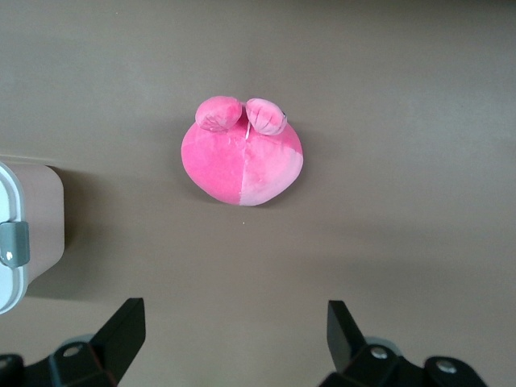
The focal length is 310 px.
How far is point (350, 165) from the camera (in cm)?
55.6
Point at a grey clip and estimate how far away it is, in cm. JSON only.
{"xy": [14, 251], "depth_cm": 43.3}
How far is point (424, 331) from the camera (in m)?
0.605
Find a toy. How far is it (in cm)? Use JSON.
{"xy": [240, 148], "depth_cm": 41.5}
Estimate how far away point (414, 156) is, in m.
0.552
